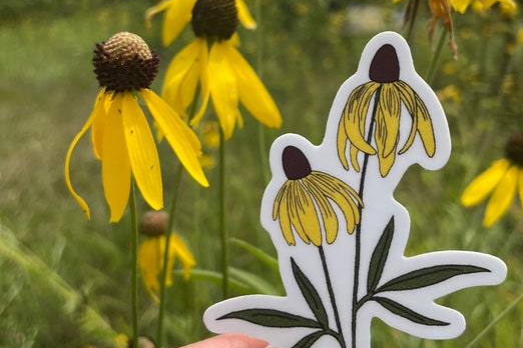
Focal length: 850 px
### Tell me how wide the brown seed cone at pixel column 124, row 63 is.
1.5 centimetres

